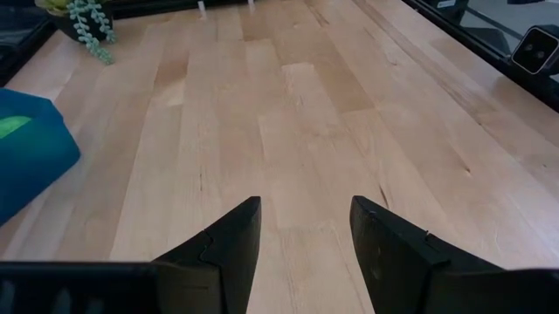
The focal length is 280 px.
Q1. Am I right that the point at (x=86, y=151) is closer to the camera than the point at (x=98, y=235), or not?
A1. No.

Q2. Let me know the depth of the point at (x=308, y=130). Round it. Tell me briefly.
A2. Roughly 32 cm.

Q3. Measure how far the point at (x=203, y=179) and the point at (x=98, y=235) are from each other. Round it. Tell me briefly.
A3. Straight line: 10 cm.

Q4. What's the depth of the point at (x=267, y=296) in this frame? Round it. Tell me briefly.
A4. Estimated at 20 cm.

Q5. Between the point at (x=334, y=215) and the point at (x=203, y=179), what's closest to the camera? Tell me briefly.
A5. The point at (x=334, y=215), it seems.

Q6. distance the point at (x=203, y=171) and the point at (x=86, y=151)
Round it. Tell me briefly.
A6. Estimated: 15 cm.

